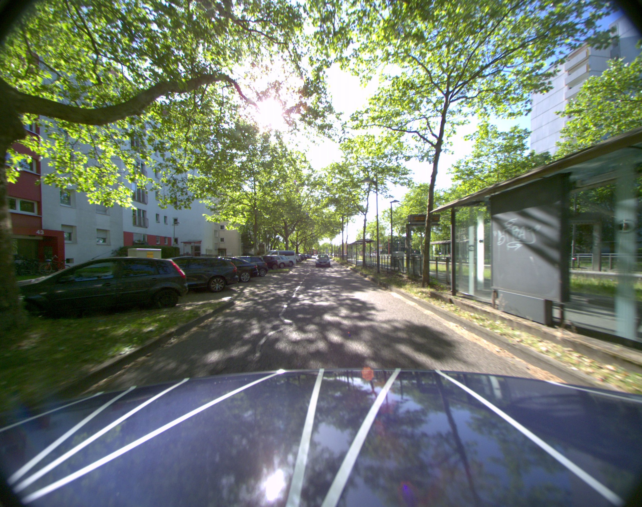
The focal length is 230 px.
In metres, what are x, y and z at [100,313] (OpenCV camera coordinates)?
(-5.28, 1.36, 5.38)

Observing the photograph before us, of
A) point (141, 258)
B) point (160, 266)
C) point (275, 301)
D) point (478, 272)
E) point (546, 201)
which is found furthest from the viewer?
point (141, 258)

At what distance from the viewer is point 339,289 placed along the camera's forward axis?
1033 centimetres

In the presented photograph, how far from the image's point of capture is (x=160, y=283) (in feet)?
20.2

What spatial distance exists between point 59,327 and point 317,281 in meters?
10.4

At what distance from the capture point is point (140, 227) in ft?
82.8

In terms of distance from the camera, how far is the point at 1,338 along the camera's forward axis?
3392mm

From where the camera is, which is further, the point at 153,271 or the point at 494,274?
the point at 153,271

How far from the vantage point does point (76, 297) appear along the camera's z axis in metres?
5.09

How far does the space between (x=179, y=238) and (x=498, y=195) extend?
35.6 metres

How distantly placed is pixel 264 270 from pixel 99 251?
15956 millimetres

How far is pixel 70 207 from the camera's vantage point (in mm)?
17572

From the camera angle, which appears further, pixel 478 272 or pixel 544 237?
pixel 478 272

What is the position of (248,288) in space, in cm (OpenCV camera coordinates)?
(-365, 160, 1113)

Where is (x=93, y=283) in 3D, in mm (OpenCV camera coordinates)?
(-6383, 767, 6305)

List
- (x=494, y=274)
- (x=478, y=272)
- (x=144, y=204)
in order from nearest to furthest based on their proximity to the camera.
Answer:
(x=494, y=274), (x=478, y=272), (x=144, y=204)

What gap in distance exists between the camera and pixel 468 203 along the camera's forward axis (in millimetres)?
5127

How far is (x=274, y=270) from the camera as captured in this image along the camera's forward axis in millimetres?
20082

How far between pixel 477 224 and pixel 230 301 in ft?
26.2

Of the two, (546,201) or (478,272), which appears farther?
(478,272)

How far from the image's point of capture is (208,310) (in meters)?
6.51

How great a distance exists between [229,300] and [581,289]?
41.8ft

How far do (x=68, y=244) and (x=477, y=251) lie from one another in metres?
25.8
